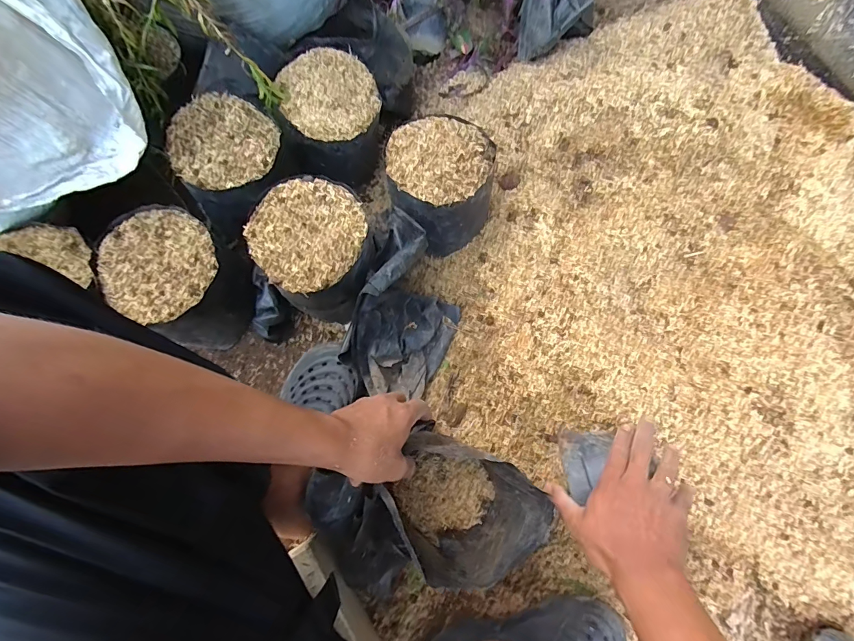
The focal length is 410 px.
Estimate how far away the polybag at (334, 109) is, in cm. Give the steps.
Endpoints: (331, 47), (331, 179)
Actual size ≈ 21.7 cm
Size in the image = 179 - 47 = 132 px
Depth = focal length * actual size / size in the image = 410 * 21.7 / 132 = 67.4 cm
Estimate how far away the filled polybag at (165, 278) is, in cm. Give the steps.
Endpoints: (101, 238), (253, 313)
Actual size ≈ 24.6 cm
Size in the image = sqrt((253 - 101)^2 + (313 - 238)^2) = 169 px
Depth = focal length * actual size / size in the image = 410 * 24.6 / 169 = 59.7 cm
